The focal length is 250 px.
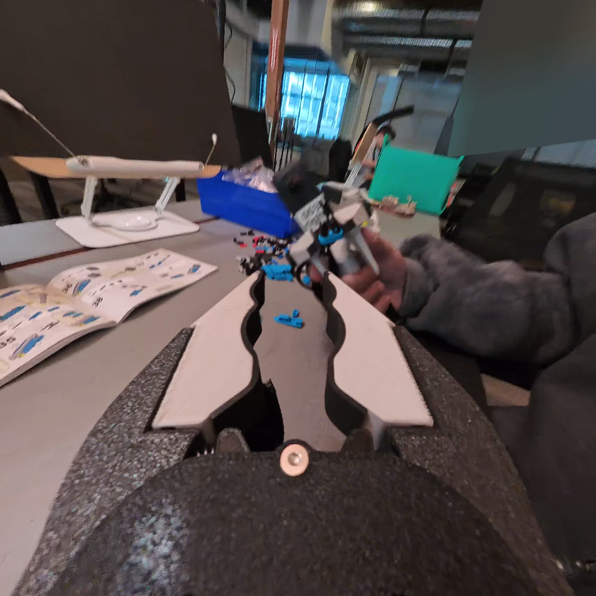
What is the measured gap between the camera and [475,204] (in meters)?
1.309

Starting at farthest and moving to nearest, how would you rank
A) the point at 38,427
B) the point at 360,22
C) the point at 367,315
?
the point at 360,22
the point at 38,427
the point at 367,315

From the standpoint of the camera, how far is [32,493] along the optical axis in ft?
0.507

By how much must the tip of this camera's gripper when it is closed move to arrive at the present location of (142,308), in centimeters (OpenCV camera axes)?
(-19.8, 2.7, 16.5)

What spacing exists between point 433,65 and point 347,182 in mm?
5475

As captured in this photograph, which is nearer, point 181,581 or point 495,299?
point 181,581

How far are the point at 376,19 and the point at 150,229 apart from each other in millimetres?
6107

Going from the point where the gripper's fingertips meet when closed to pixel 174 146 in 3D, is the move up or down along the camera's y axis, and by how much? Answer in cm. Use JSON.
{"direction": "up", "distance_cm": 26.5}

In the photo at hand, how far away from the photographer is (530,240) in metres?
1.110

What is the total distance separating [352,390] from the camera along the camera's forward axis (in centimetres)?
7.0

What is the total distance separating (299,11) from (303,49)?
1.562 feet

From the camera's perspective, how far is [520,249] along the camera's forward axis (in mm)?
1126

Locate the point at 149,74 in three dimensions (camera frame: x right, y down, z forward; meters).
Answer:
(-0.250, -0.376, 0.421)

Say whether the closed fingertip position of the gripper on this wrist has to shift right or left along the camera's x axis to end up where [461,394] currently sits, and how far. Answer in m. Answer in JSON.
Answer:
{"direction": "right", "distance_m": 0.045}

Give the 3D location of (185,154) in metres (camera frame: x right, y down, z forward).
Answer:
(-0.215, -0.275, 0.479)

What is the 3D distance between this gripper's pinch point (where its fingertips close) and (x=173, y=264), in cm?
34.3

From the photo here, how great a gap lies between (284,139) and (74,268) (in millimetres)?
4297

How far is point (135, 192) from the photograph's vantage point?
3.024 metres

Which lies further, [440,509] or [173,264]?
[173,264]

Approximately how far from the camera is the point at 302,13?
14.206 feet

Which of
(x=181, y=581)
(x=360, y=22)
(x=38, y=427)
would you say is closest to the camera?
(x=181, y=581)

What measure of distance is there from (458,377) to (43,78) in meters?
0.632

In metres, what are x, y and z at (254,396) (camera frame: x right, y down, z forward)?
(-0.012, 0.028, 0.071)

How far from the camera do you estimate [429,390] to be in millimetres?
70

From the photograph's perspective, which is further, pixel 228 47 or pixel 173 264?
pixel 228 47

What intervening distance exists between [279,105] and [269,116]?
27.1 centimetres

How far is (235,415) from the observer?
0.221ft
